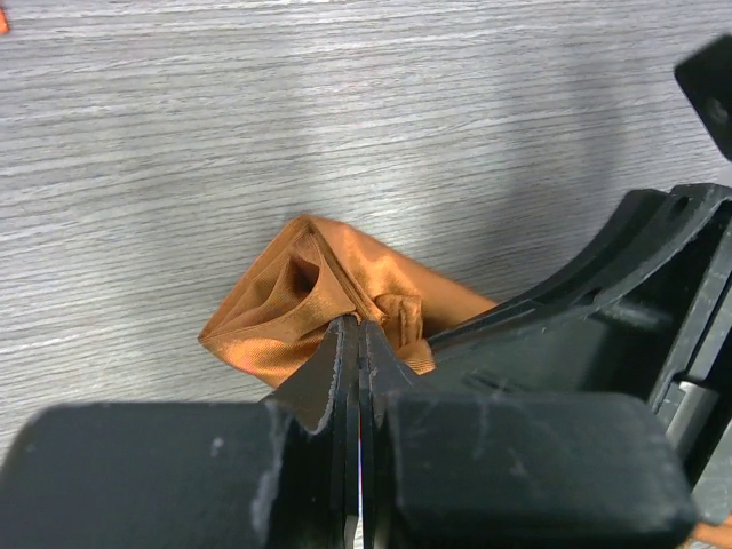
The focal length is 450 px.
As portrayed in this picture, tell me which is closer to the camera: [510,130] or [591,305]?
[591,305]

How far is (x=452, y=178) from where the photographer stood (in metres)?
0.19

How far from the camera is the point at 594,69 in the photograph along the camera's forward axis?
197mm

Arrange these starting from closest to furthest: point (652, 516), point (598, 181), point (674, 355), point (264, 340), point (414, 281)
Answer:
point (652, 516) < point (674, 355) < point (264, 340) < point (414, 281) < point (598, 181)

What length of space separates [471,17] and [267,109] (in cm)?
9.2

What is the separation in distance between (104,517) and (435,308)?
15.1cm

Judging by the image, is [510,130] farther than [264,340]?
Yes

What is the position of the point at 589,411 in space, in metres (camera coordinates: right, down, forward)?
(0.017, 0.010, 0.034)

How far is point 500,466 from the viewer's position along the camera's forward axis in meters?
0.03

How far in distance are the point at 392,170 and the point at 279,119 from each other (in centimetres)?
4.7

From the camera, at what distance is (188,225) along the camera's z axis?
16.2 cm

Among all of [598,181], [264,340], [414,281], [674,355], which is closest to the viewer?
[674,355]

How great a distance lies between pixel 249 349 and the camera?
0.491 feet

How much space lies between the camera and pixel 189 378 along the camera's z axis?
0.17 meters

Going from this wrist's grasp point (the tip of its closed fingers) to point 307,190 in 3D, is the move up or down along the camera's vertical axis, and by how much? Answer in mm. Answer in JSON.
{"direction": "up", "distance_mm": 51}

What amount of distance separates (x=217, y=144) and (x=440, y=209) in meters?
0.09

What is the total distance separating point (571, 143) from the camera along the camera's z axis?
0.20m

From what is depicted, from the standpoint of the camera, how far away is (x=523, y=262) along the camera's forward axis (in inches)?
7.80

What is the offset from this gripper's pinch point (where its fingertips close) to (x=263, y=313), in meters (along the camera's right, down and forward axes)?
(-0.031, -0.006, 0.000)

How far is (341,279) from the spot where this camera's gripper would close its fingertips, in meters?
0.02

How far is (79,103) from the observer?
149 millimetres

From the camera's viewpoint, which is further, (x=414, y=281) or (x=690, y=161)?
(x=690, y=161)

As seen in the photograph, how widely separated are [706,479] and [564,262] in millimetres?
107

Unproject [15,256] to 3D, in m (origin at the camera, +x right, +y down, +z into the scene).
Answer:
(-0.118, -0.007, 0.149)

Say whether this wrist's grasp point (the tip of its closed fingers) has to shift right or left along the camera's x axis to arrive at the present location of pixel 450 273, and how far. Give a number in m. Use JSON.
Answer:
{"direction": "right", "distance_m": 0.038}

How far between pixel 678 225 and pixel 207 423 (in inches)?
4.86

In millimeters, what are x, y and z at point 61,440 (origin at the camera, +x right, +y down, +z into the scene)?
(-22, 12, 32)
